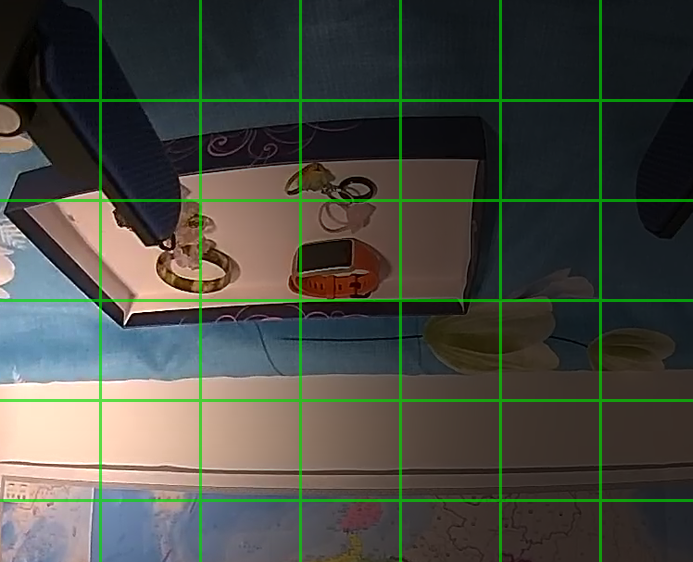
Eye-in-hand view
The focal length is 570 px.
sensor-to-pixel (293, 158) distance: 29.7 cm.
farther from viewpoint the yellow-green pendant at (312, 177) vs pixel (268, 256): Pixel (268, 256).
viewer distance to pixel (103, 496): 51.1 cm.
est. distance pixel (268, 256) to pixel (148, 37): 21.2 cm.
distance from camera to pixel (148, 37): 25.6 cm.
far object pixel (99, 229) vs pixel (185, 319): Pixel (185, 319).
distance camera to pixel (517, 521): 45.3 cm.
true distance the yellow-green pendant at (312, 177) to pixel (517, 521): 34.0 cm.
